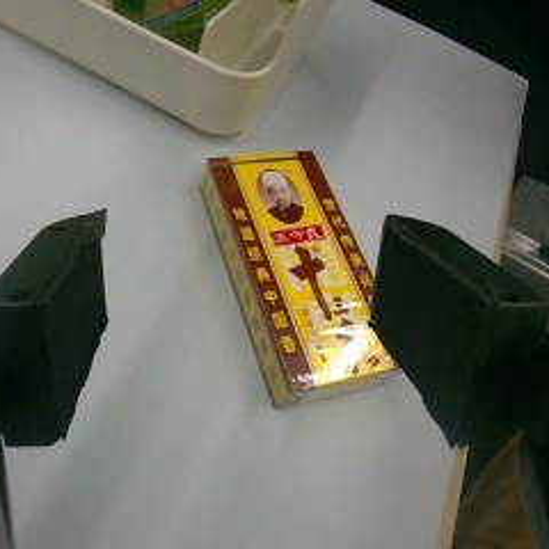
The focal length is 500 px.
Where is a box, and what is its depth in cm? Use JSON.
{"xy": [300, 268], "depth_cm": 22.1}
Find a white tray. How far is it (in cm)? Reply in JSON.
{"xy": [211, 85], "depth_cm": 24.4}
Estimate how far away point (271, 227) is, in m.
0.229
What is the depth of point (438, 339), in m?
0.087
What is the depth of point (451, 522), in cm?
20.2
